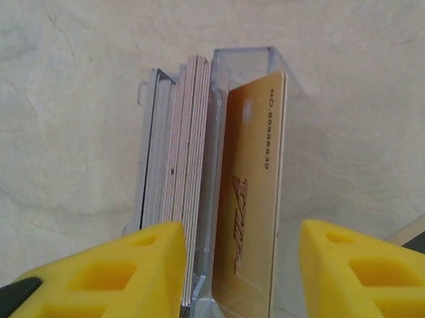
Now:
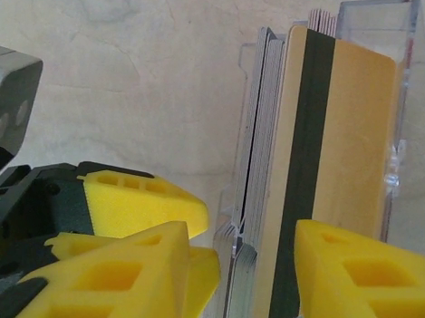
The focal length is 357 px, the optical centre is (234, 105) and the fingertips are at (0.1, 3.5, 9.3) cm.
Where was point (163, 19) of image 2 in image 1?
[63, 57]
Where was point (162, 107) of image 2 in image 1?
[63, 146]
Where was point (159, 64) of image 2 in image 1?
[59, 103]
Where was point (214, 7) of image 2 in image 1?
[115, 46]
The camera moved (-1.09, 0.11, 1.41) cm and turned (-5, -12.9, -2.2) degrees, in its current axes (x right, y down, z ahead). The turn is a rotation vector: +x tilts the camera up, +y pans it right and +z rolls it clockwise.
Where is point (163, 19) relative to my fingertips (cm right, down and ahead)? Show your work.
In image 1: (63, 57)
Lens distortion: small
Corrected for the turn = (63, 57) rotated by (5, 12.9, 2.2) degrees = (154, 25)
Parallax in x = 154 - 163 = -9 px, too small to triangulate
Estimated depth ≈ 28.2 cm
Right of the camera = (x - centre x) · depth / focal length = (163 - 234) · 28.2 / 357 = -5.6 cm
Down from the camera = (y - centre y) · depth / focal length = (19 - 105) · 28.2 / 357 = -6.8 cm
From the fingertips = (right, down, depth) - fingertips = (-5.6, -6.8, 28.2) - (0.1, 3.5, 9.3) = (-5.7, -10.3, 18.9) cm
Between the fingers? no
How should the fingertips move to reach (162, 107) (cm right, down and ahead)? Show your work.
In image 1: (63, 146)
Lens distortion: small
Corrected for the turn = (63, 146) rotated by (5, 12.9, 2.2) degrees = (153, 108)
Parallax in x = 153 - 162 = -9 px, too small to triangulate
Estimated depth ≈ 27.6 cm
Right of the camera = (x - centre x) · depth / focal length = (162 - 234) · 27.6 / 357 = -5.6 cm
Down from the camera = (y - centre y) · depth / focal length = (107 - 105) · 27.6 / 357 = 0.2 cm
From the fingertips = (right, down, depth) - fingertips = (-5.6, 0.2, 27.6) - (0.1, 3.5, 9.3) = (-5.7, -3.3, 18.3) cm
Between the fingers? no
